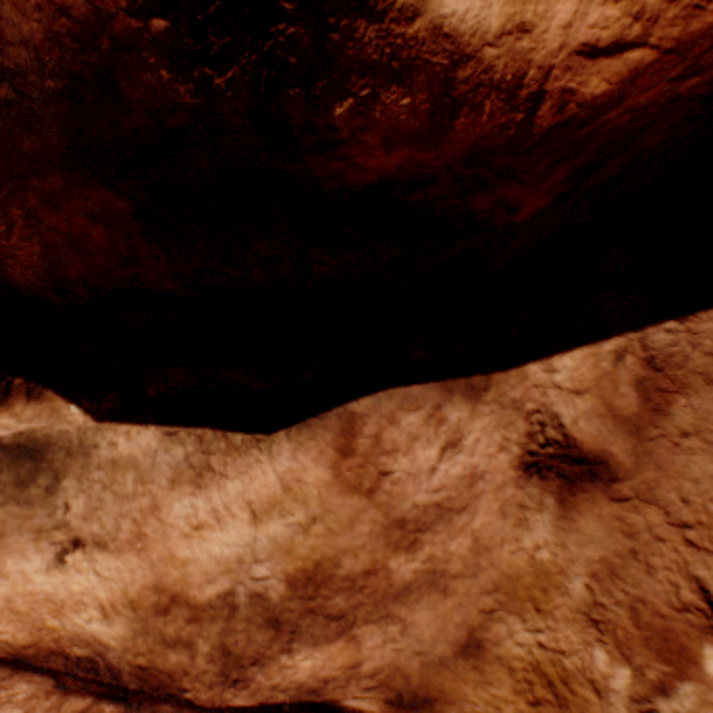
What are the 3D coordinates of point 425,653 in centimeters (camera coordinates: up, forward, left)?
(-166, 398, -34)

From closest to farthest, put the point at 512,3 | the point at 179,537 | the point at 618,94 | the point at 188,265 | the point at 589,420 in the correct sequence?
the point at 512,3 < the point at 618,94 < the point at 188,265 < the point at 179,537 < the point at 589,420

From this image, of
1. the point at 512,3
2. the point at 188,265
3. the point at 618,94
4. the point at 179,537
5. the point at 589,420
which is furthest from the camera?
the point at 589,420

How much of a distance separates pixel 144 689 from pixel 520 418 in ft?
8.85

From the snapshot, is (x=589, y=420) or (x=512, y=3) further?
(x=589, y=420)

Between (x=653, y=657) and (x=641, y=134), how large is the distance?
114 inches

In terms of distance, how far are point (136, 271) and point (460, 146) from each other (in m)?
1.55

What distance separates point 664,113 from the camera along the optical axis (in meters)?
1.93

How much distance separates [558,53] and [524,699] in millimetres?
3485

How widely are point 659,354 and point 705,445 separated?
49cm

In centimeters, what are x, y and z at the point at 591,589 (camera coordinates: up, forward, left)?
(-123, 394, -120)

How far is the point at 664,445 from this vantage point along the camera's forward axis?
3749 mm

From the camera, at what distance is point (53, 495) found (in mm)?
3871

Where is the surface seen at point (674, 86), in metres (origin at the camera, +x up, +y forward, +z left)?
(0.69, 1.81, -0.77)

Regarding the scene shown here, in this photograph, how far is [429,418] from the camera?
3699 millimetres

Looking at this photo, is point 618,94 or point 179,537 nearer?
point 618,94

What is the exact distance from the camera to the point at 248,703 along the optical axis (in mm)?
3858

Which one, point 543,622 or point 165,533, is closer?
point 165,533

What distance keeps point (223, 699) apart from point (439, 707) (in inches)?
48.6

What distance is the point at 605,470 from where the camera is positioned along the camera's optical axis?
3875mm

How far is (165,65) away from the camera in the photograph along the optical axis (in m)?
1.67

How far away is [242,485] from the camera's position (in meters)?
3.59

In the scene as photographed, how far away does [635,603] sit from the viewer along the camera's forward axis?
3852mm
